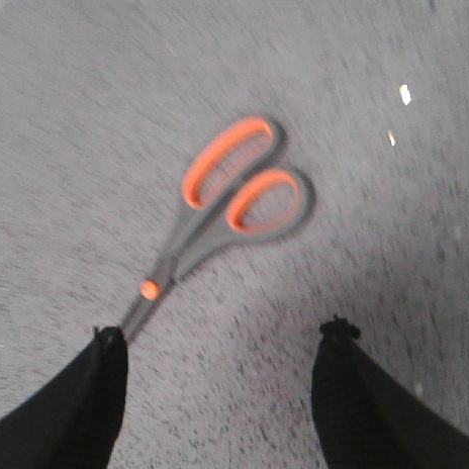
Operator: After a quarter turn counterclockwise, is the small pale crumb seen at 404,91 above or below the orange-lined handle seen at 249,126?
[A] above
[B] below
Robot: A
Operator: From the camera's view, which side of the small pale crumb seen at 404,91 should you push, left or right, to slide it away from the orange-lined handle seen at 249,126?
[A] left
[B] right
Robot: A
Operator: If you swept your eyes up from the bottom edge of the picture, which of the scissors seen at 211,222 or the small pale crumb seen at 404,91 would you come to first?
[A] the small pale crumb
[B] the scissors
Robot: B
